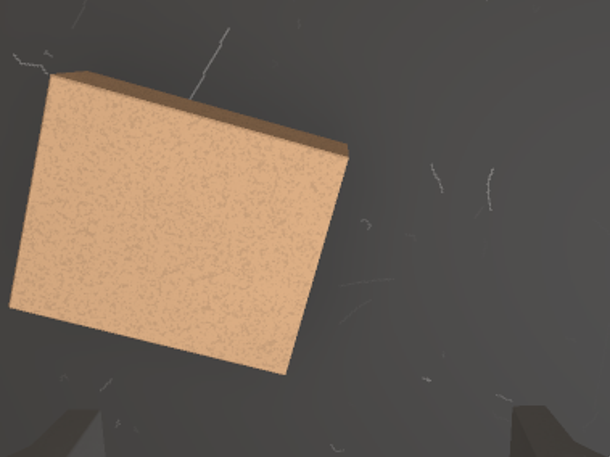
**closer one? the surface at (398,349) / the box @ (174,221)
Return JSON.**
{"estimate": "box @ (174,221)"}

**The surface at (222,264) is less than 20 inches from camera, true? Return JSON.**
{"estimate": true}

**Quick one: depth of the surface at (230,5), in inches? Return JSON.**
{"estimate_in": 9.0}

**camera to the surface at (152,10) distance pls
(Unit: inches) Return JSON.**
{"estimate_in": 9.1}

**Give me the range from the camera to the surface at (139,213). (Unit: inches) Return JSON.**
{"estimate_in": 8.8}

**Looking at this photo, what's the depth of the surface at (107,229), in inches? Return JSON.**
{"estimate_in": 8.9}

